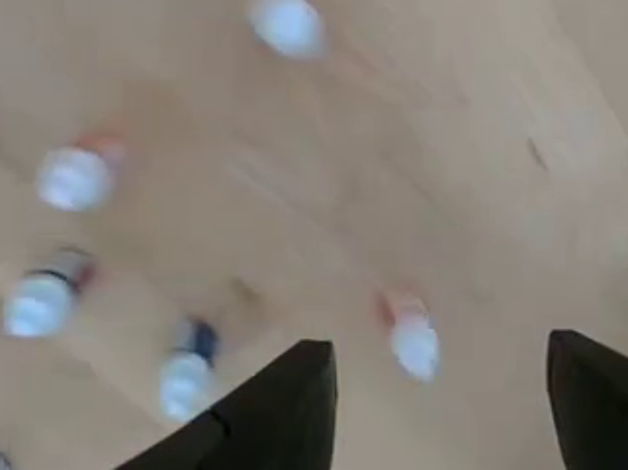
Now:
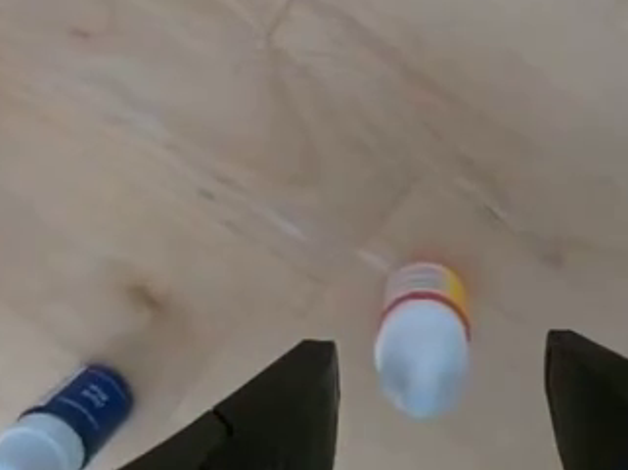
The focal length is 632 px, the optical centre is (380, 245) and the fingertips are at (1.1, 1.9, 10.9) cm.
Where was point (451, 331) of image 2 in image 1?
[431, 336]
